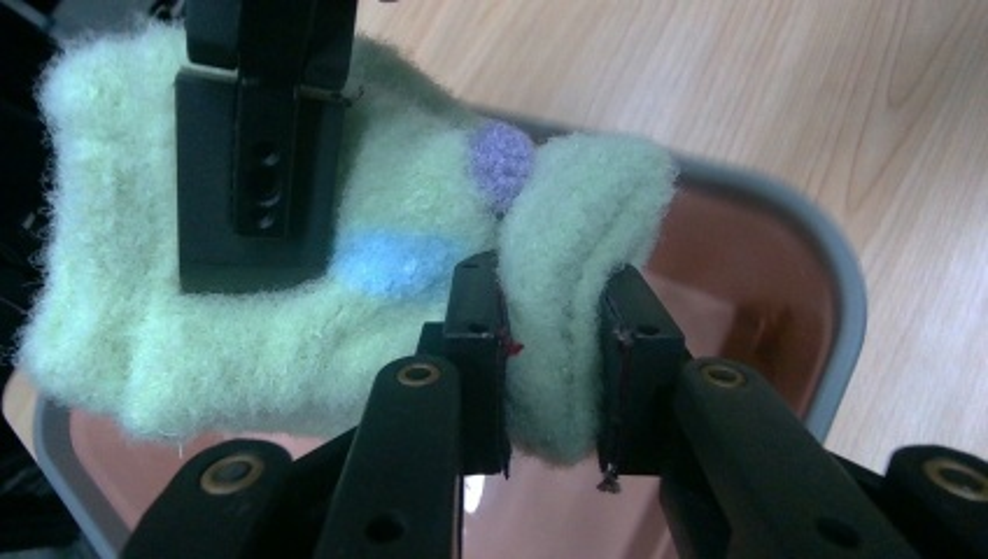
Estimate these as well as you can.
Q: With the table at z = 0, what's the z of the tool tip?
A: approximately 11.2 cm
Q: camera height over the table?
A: approximately 21.6 cm
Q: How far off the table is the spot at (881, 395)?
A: approximately 0.0 cm
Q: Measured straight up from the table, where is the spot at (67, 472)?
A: approximately 8.6 cm
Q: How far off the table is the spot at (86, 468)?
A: approximately 8.0 cm
